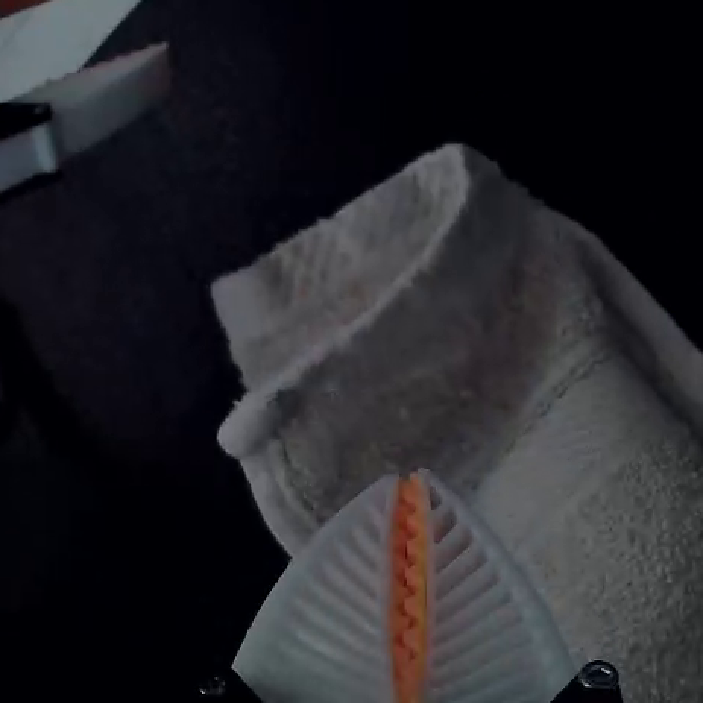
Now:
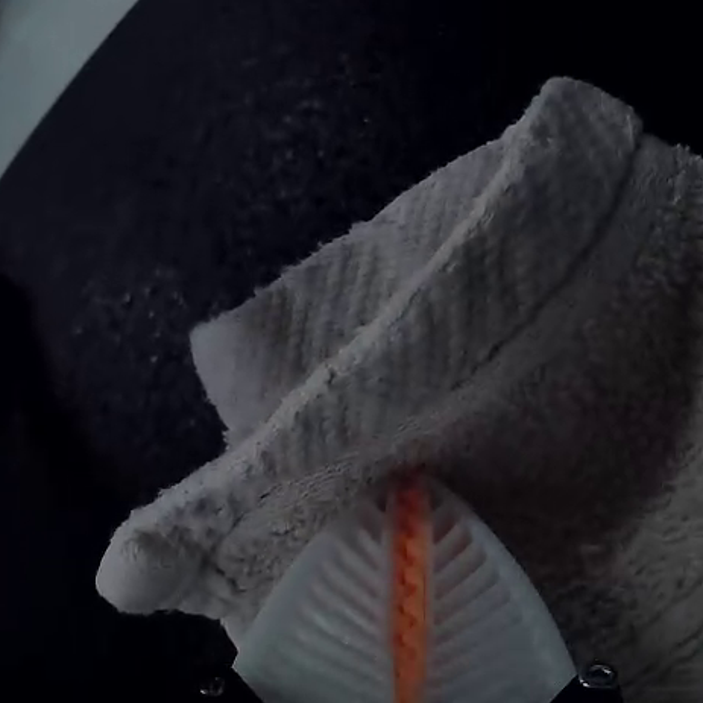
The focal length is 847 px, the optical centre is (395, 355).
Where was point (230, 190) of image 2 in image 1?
[182, 213]
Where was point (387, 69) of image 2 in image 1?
[297, 119]
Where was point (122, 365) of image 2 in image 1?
[106, 348]
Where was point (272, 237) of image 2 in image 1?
[219, 246]
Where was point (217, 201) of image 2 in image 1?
[173, 221]
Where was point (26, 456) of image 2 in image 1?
[26, 428]
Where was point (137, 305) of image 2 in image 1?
[114, 303]
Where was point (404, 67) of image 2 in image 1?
[310, 118]
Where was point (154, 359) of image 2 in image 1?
[133, 340]
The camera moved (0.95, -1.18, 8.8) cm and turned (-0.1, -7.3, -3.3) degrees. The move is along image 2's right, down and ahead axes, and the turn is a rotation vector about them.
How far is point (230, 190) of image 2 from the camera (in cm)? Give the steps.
Same point in image 1: (182, 213)
Lens distortion: too large to triangulate
Depth ~ 24.1 cm
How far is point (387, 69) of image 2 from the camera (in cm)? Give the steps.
Same point in image 1: (297, 119)
Lens distortion: too large to triangulate
Depth ~ 21.7 cm
